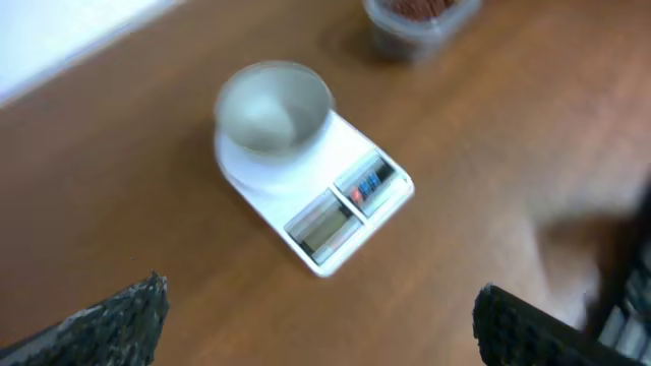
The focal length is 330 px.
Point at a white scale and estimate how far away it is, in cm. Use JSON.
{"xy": [327, 194], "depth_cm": 36.8}
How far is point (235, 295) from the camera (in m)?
0.34
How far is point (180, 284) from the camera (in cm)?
34.8
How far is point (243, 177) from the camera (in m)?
0.36
